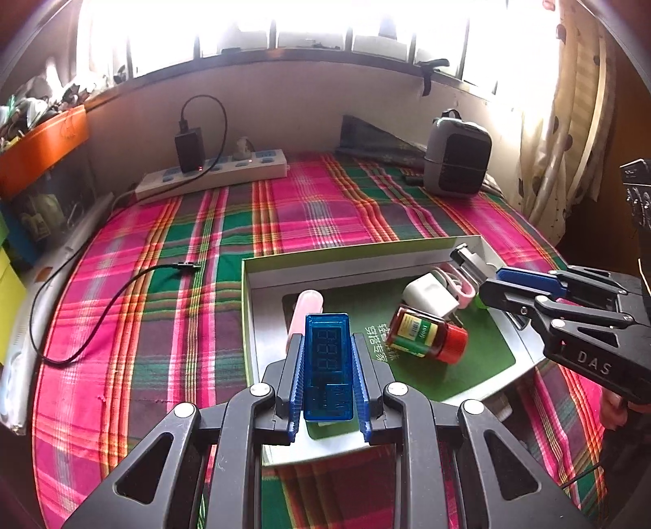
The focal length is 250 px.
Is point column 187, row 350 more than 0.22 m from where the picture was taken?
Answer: No
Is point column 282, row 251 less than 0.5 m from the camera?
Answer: Yes
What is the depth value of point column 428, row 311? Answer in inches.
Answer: 7.2 in
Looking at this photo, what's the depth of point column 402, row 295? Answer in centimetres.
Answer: 21.5 cm
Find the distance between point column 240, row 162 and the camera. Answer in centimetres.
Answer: 35.5 cm
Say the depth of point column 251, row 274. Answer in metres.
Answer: 0.199 m
